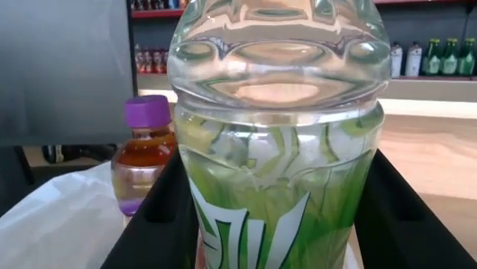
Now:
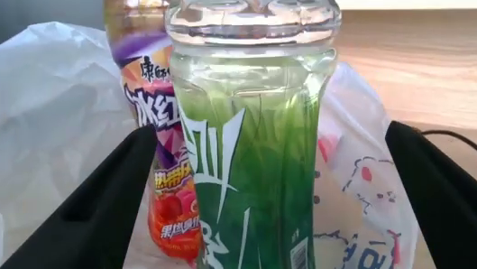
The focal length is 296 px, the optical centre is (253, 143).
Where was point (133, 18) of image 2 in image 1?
[135, 189]
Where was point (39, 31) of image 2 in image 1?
[59, 181]
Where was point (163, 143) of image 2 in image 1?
out of view
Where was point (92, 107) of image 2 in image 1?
[96, 219]
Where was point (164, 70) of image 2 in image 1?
hidden
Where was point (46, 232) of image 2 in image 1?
on the gripper
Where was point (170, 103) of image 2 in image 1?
hidden
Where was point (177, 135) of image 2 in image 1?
hidden
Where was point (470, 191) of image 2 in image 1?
on the gripper
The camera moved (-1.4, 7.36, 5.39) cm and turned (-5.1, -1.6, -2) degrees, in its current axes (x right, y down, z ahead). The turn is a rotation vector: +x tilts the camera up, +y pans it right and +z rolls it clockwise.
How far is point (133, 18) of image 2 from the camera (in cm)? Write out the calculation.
Same point in image 1: (135, 189)
Lens distortion: small
Corrected for the turn = (135, 189) rotated by (5.1, 1.6, 2) degrees = (144, 158)
Shift in y = 158 - 18 = 140 px
Pixels from centre = 158 - 143 = 15 px
Depth = (focal length * move down - pixels from centre * move ahead) / shift = (296 * 7.36 - 15 * 5.39) / 140 = (2178.56 - 80.85) / 140 = 2097.71 / 140 = 15.0 cm
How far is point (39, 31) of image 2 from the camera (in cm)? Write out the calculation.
Same point in image 1: (59, 181)
Lens distortion: small
Corrected for the turn = (59, 181) rotated by (5.1, 1.6, 2) degrees = (71, 148)
Shift in y = 148 - 31 = 117 px
Pixels from centre = 148 - 143 = 5 px
Depth = (focal length * move down - pixels from centre * move ahead) / shift = (296 * 7.36 - 5 * 5.39) / 117 = (2178.56 - 26.95) / 117 = 2151.61 / 117 = 18.4 cm
